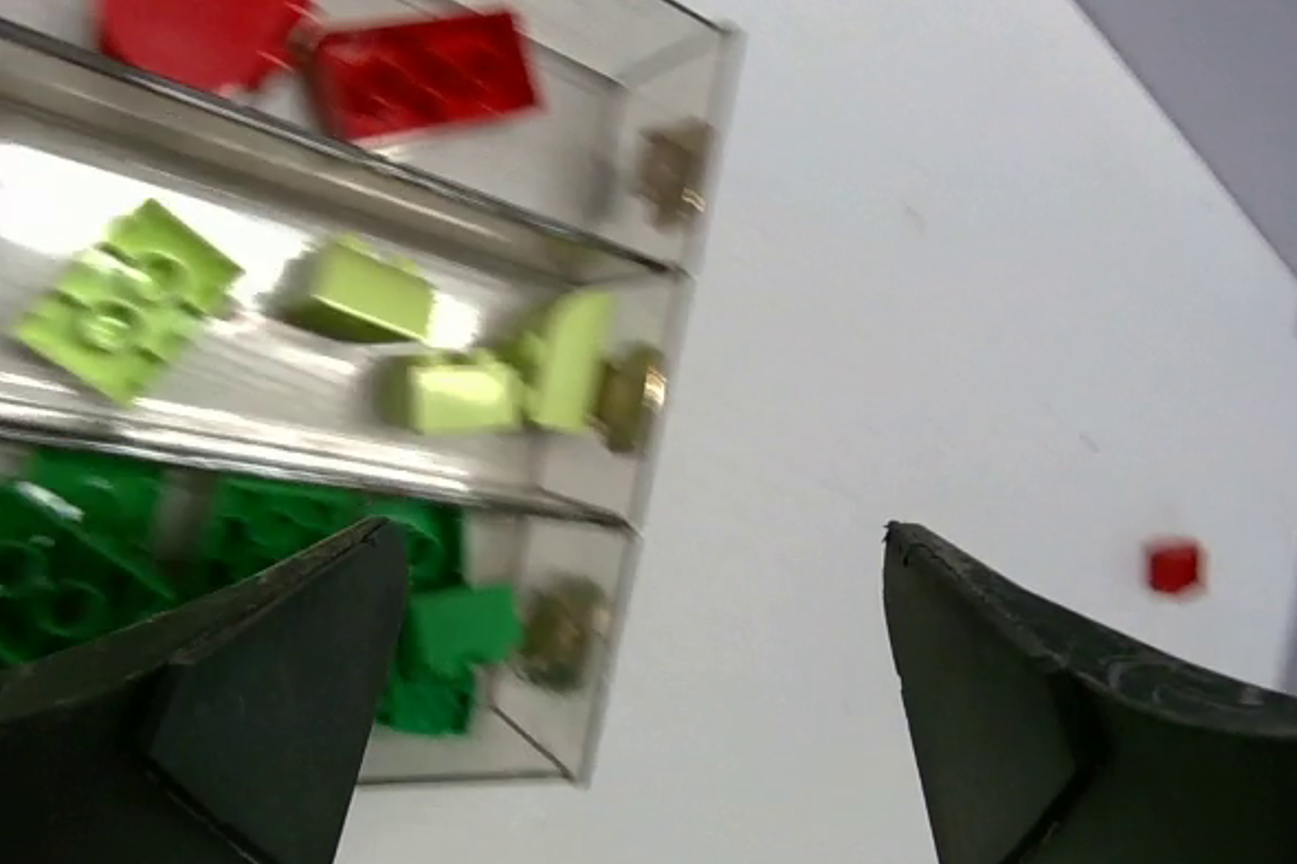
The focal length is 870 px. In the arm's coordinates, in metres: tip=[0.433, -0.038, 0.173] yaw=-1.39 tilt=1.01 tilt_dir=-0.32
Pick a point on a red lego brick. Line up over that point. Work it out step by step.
Red lego brick: pixel (396, 78)
Spot straight below the gripper: (385, 483)
Gap right in the image ≈ 0.006 m
Gap up in the image ≈ 0.120 m
Image right, in the arm's axes = (cos(yaw), sin(yaw)) = (cos(-1.39), sin(-1.39)) = (0.180, -0.984)
Image up, in the arm's axes = (-sin(yaw), cos(yaw)) = (0.984, 0.180)
Move = gap right × image right + gap up × image up = 0.006 × (0.180, -0.984) + 0.120 × (0.984, 0.180) = (0.119, 0.016) m
Goal = tip + move = (0.433, -0.038) + (0.119, 0.016) = (0.552, -0.022) m
Distance to move = √(0.119² + 0.016²) = 0.120 m
Lined up before the move (within 0.02 m)? 0.120 ≥ 0.02, so no
